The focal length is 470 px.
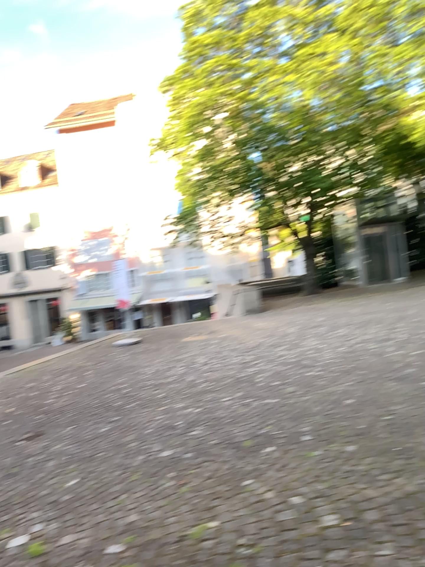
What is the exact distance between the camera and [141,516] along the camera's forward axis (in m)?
2.85

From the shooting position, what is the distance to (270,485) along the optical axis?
2.99 m

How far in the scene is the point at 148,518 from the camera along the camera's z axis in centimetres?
281

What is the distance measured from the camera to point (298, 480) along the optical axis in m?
2.99

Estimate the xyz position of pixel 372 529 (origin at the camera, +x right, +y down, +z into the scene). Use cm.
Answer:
(79, 125, 233)

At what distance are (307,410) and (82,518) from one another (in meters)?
2.21

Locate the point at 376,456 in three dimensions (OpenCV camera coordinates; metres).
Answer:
(1.11, 1.20, 3.17)

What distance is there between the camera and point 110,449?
424 cm

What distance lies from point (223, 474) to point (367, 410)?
1.50m

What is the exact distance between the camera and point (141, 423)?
4859 mm

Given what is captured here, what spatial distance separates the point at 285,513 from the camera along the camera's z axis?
8.54ft

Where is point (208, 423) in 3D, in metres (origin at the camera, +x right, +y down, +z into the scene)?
(-0.03, 1.40, 4.53)

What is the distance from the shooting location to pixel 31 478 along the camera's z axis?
3.82m

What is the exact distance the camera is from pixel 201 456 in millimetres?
3678
